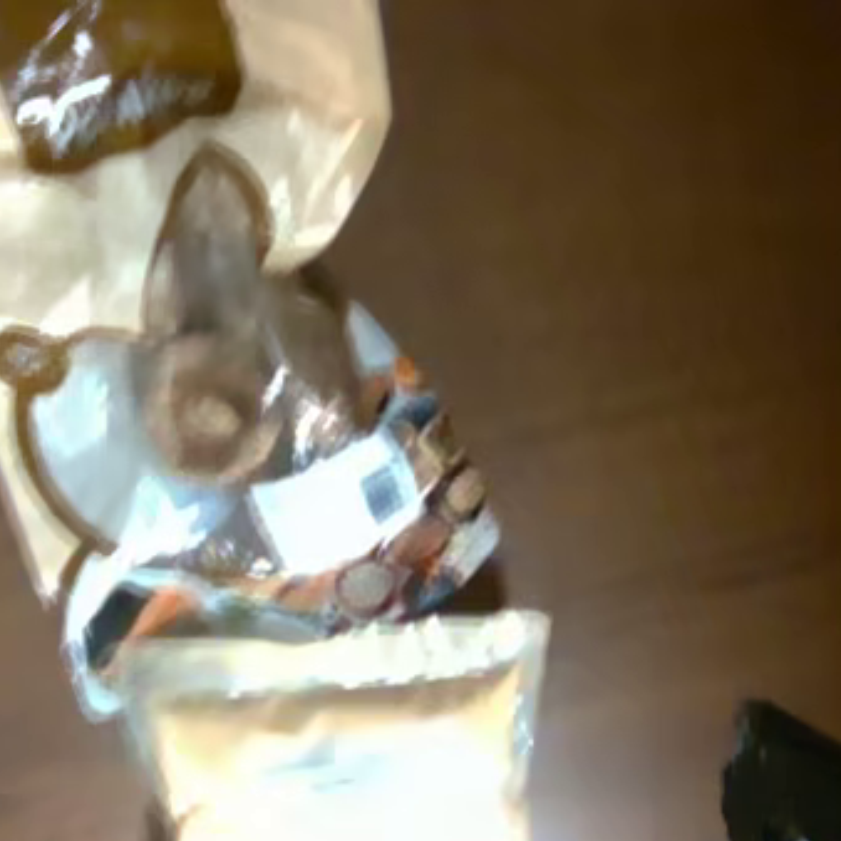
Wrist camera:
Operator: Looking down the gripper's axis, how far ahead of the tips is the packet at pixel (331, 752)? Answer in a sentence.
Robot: The approach depth from the fingertips to the packet at pixel (331, 752) is about 133 millimetres.
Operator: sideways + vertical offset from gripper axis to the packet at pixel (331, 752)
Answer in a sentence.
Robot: Aiming the tool tip at the packet at pixel (331, 752) without moving forward requires 0 millimetres to the right and 138 millimetres down.
